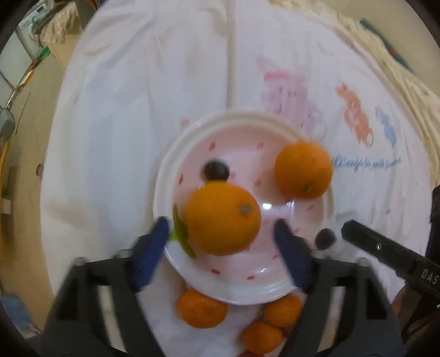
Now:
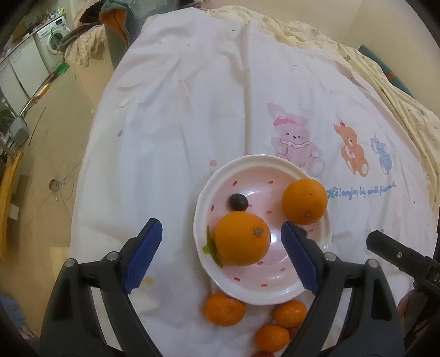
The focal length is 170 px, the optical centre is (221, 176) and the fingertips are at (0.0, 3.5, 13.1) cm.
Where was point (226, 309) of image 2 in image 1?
[202, 311]
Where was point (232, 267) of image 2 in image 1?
[210, 257]
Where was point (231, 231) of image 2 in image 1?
[208, 211]
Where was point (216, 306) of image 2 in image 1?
[189, 307]
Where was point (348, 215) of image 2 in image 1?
[353, 190]
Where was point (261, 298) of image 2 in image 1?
[248, 295]
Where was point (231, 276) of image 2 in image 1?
[207, 268]
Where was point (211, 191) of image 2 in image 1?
[179, 156]
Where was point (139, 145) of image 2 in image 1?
[98, 108]
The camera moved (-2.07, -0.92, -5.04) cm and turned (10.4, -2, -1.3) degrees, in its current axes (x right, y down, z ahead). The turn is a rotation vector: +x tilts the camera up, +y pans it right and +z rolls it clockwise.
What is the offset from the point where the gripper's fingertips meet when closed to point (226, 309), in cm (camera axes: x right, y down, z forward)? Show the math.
In image 1: (202, 311)
Lens distortion: large, but it mostly cancels out here
With the camera's turn undone = (202, 311) rotated by (-10.4, 2, 1.3) degrees = (201, 369)
Shift in y = 369 - 309 = 60 px
Pixels from centre = 369 - 176 = 193 px
Depth = (focal length · move down - pixels from centre · move ahead) / shift = (170 · (-0.92) - 193 · (-5.04)) / 60 = (-156.4 - (-972.72)) / 60 = 816.32 / 60 = 13.6 cm
Right of the camera ≈ 0.5 cm
Down from the camera ≈ 13.9 cm
From the fingertips = (right, down, depth) - fingertips = (0.5, 13.9, 13.6) - (0.0, 3.5, 13.1) = (0.5, 10.4, 0.5) cm
Between the fingers? no
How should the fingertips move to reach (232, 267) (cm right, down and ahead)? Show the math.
In image 1: (210, 257)
Lens distortion: too large to triangulate
Depth by eye ≈ 17.9 cm
Right of the camera ≈ 1.4 cm
Down from the camera ≈ 10.8 cm
From the fingertips = (right, down, depth) - fingertips = (1.4, 10.8, 17.9) - (0.0, 3.5, 13.1) = (1.4, 7.3, 4.8) cm
Between the fingers? no
